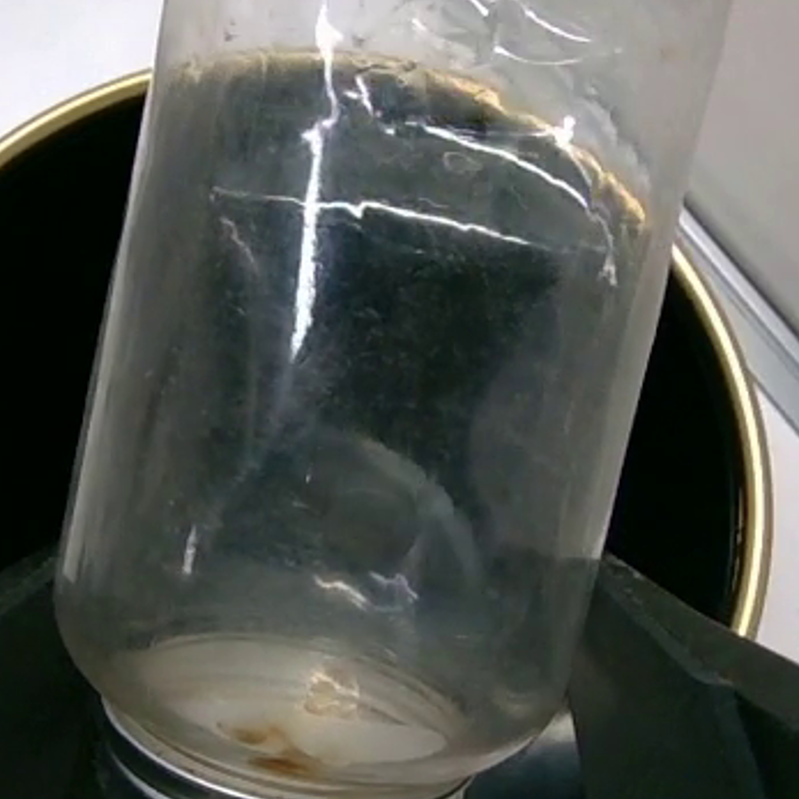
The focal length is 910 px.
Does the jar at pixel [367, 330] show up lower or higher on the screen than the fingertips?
higher
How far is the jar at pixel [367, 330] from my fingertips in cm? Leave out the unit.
4.8
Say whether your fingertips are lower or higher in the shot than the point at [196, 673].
higher
